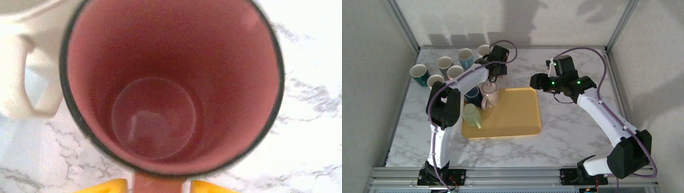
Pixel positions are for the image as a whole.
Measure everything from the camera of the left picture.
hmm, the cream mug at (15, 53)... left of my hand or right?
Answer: left
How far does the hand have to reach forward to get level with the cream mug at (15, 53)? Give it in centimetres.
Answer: 3.6cm
